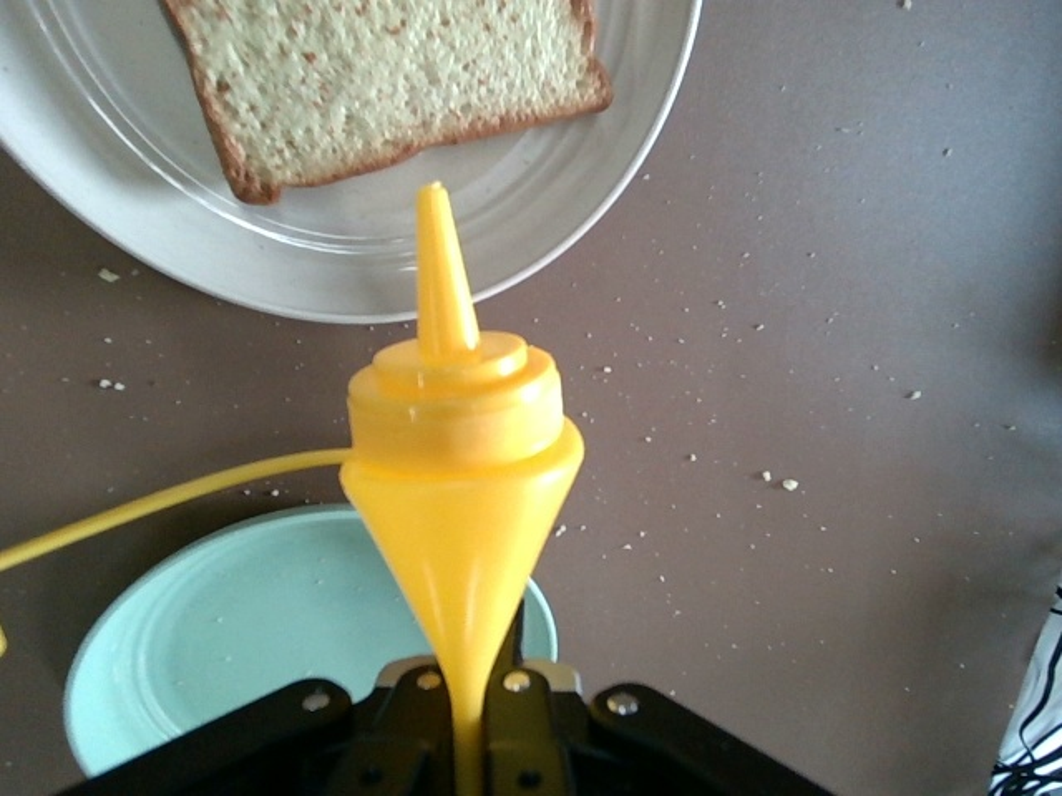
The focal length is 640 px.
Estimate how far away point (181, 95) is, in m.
0.179
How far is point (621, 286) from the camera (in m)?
0.253
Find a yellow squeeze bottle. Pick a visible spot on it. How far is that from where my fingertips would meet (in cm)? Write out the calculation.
Where the fingertips would meet: at (493, 634), depth ≈ 16.4 cm
Yellow squeeze bottle: at (458, 471), depth ≈ 11.3 cm
Ahead = object depth − fingertip depth = 11.3 − 16.4 = -5.1 cm
Right of the fingertips ≈ -0.3 cm
Down from the fingertips ≈ -4.7 cm
Total distance = √(ahead² + right² + down²) = √((-5.1)² + (-0.3)² + (-4.7)²) = 6.9 cm
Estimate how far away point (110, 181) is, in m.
0.174
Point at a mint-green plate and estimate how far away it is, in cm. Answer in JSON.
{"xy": [286, 597], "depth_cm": 26.9}
